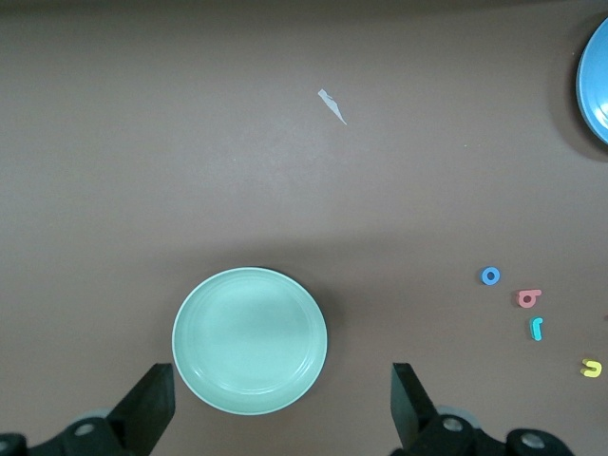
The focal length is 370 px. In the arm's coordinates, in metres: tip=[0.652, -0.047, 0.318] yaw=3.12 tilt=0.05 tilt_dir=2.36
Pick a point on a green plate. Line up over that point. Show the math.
Green plate: pixel (250, 341)
Where the gripper would land: (289, 248)
Offset right in the image: about -0.056 m
Offset up in the image: about -0.123 m
Image right, in the arm's axes = (cos(yaw), sin(yaw)) = (cos(3.12), sin(3.12)) = (-1.000, 0.022)
Image up, in the arm's axes = (-sin(yaw), cos(yaw)) = (-0.022, -1.000)
Move = offset right * image right + offset up * image up = -0.056 * (-1.000, 0.022) + (-0.123) * (-0.022, -1.000) = (0.059, 0.122) m
Target = tip + move = (0.652, -0.047) + (0.059, 0.122) = (0.711, 0.075) m
Distance to move = sqrt(0.059^2 + 0.122^2) = 0.136 m
Already lined up (within 0.02 m)? 0.136 >= 0.02, so no
